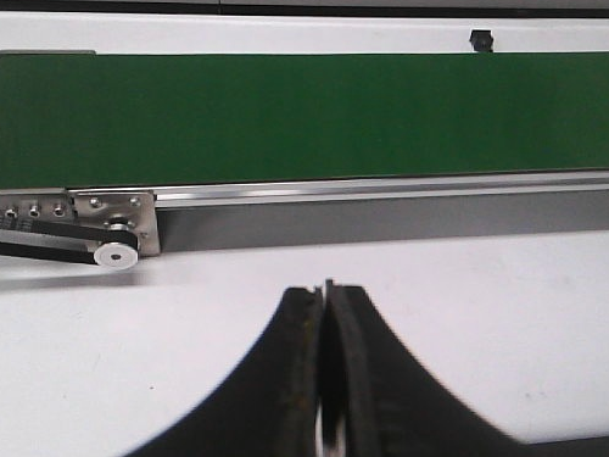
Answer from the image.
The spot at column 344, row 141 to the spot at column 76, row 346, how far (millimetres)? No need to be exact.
It's about 227 millimeters.
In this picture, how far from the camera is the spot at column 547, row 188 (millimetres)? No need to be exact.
About 439 millimeters from the camera.
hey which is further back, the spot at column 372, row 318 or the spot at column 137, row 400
The more distant is the spot at column 137, row 400.
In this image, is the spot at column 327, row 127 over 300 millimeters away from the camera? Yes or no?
Yes
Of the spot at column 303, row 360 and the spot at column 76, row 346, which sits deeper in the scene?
The more distant is the spot at column 76, row 346.
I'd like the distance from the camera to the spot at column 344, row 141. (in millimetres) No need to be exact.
I'd say 436 millimeters.
